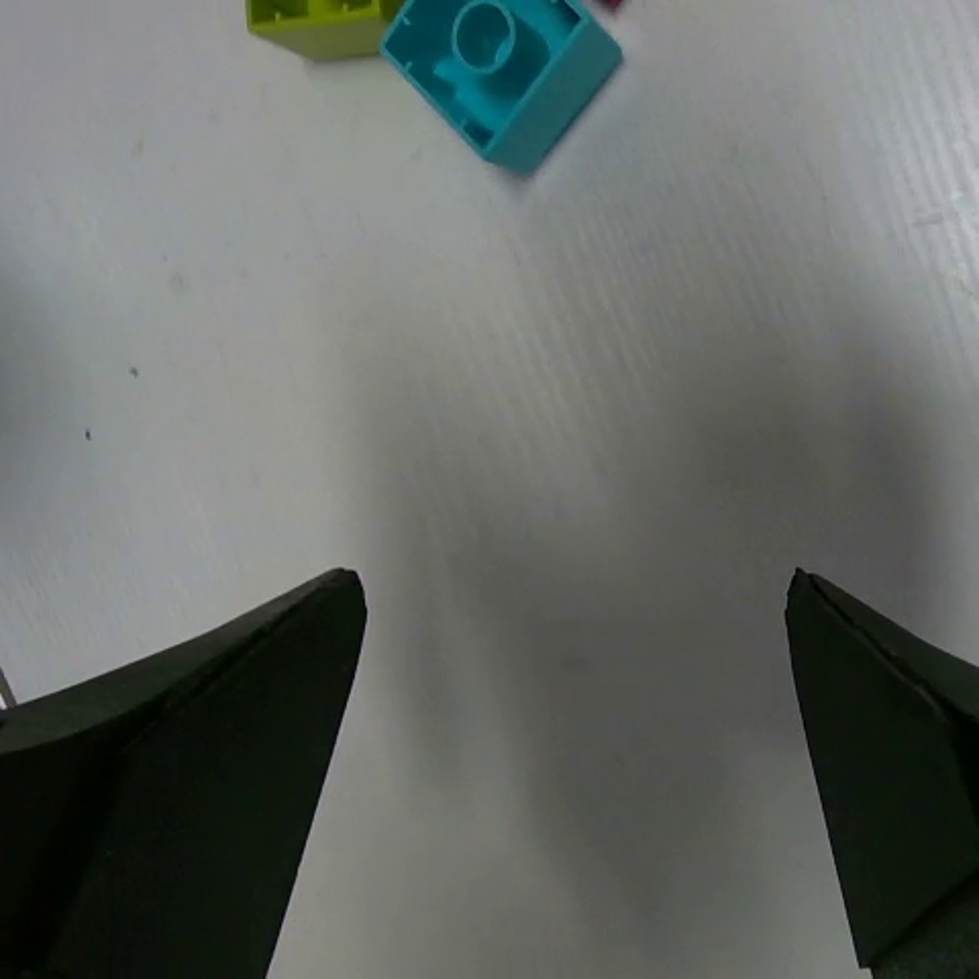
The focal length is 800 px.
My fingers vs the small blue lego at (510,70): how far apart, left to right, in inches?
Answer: 0.5 in to the left
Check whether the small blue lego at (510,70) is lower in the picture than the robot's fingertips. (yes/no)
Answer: no
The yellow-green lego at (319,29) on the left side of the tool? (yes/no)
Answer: yes
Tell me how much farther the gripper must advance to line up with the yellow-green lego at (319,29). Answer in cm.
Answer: approximately 9.1 cm
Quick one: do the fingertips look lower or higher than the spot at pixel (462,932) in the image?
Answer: higher
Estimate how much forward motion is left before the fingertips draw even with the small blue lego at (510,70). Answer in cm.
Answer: approximately 7.8 cm
